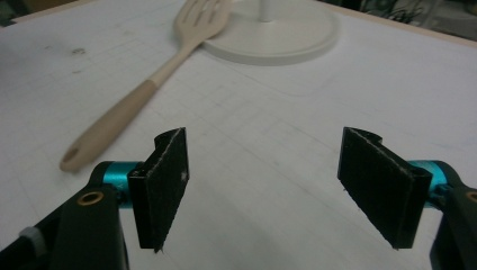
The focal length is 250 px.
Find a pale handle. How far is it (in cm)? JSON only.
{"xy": [100, 135], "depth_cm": 20.8}
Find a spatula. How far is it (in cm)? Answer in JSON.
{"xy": [203, 16], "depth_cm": 33.3}
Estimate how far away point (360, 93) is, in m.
0.250
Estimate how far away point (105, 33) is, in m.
0.369
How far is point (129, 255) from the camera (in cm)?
15.1
